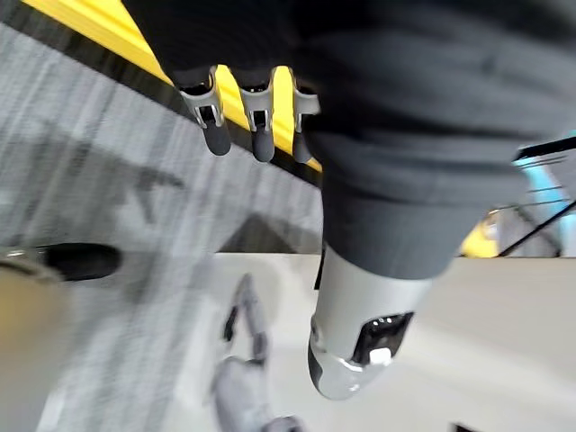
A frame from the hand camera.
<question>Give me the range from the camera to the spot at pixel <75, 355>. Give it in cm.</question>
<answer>47.8 cm</answer>
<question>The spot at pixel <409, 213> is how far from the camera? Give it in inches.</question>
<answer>2.8 in</answer>
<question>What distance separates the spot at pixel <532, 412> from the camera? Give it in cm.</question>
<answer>15.3 cm</answer>
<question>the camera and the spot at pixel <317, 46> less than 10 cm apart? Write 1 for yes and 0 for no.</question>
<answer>1</answer>
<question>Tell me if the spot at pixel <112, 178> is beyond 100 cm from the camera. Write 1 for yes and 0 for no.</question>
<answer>0</answer>
